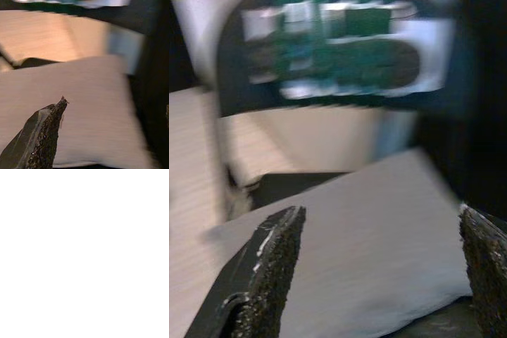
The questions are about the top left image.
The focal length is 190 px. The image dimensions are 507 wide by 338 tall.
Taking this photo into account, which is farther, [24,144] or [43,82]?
[43,82]

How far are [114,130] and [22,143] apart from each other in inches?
11.19

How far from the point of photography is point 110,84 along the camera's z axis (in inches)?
15.88

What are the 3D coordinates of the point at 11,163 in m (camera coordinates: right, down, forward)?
(-0.026, 0.028, 0.070)

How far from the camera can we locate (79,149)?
332 millimetres

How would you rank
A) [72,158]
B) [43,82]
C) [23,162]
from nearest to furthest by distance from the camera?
[23,162] → [72,158] → [43,82]

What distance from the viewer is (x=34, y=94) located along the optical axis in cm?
38.2

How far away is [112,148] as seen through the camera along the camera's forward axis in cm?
33.3

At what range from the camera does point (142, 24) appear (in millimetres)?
390

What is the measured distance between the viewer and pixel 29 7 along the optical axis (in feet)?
1.431

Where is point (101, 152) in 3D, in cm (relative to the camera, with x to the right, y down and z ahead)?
(3.0, 11.7, 33.2)

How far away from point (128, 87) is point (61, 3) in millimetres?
227

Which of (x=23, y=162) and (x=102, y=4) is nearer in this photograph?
(x=23, y=162)

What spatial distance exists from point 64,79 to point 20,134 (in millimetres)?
326

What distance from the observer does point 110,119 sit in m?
0.352

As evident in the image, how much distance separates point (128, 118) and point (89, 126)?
0.075 meters

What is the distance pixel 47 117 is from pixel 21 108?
292 millimetres

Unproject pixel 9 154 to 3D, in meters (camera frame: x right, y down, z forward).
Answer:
(-0.028, 0.026, 0.074)

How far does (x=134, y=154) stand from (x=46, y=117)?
0.946 ft

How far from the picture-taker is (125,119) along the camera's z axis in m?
0.357

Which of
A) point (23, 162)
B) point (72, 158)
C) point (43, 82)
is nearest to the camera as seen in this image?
point (23, 162)

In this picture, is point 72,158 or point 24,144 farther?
point 72,158

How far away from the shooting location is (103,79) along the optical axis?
408mm
